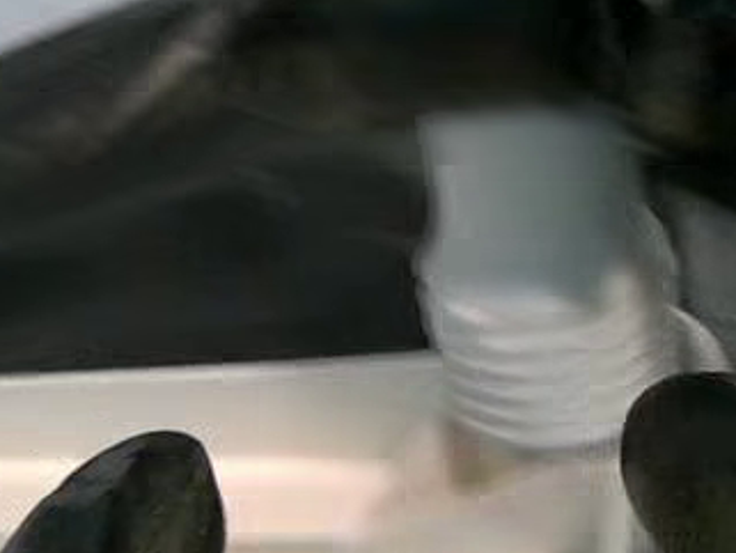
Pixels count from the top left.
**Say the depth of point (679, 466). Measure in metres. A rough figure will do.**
0.09

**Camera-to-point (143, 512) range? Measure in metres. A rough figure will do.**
0.08

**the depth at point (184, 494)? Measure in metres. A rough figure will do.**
0.09

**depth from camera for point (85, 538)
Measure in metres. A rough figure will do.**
0.07

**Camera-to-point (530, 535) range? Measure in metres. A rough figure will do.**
0.16

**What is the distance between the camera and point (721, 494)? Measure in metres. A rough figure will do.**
0.08

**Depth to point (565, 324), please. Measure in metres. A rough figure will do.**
0.18

